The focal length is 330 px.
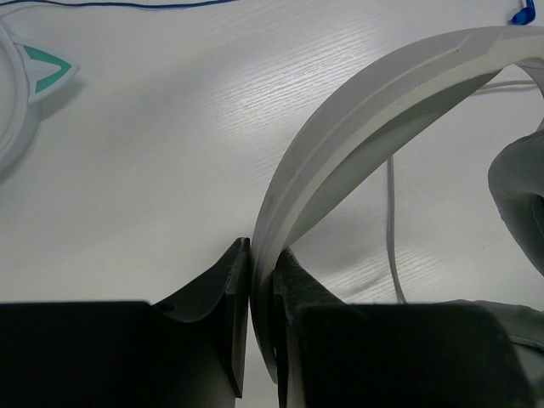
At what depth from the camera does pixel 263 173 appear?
318 millimetres

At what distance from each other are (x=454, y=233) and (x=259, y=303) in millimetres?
295

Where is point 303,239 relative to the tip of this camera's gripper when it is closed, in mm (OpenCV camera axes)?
(34, 13, 175)

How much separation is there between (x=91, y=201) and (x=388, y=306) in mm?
322

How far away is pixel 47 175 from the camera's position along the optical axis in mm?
296

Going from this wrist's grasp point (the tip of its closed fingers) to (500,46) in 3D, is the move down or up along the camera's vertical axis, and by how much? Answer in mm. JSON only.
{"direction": "up", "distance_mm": 61}

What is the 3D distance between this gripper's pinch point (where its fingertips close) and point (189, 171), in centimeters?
18.4

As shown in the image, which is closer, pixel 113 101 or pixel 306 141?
pixel 306 141

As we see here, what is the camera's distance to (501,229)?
347 mm

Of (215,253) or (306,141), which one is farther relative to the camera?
(215,253)

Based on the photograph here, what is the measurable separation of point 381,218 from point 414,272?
2.59 inches

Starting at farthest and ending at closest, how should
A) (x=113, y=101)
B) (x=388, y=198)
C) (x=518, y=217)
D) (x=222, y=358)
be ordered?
1. (x=388, y=198)
2. (x=113, y=101)
3. (x=518, y=217)
4. (x=222, y=358)

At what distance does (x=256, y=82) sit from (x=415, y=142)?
0.169 m

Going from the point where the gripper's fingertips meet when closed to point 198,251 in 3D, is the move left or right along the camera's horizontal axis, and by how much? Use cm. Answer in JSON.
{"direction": "left", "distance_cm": 6.6}

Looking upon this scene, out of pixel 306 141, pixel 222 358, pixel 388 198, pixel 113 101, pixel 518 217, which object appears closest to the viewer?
pixel 222 358

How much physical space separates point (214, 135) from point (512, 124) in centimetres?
30.9

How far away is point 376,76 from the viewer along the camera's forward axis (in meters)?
0.101

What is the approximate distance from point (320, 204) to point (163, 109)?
233 mm

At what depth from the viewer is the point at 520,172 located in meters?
0.139

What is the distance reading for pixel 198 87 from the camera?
1.014 ft

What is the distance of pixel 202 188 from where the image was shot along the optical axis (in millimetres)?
312

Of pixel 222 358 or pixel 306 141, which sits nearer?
pixel 222 358

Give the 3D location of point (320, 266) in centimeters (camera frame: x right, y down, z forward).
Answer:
(4.5, 5.7, 32.7)

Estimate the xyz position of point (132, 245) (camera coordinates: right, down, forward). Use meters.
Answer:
(-0.132, 0.034, 0.307)

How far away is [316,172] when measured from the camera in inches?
3.84

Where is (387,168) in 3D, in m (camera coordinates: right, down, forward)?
(0.113, -0.040, 0.332)

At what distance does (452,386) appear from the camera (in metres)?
0.029
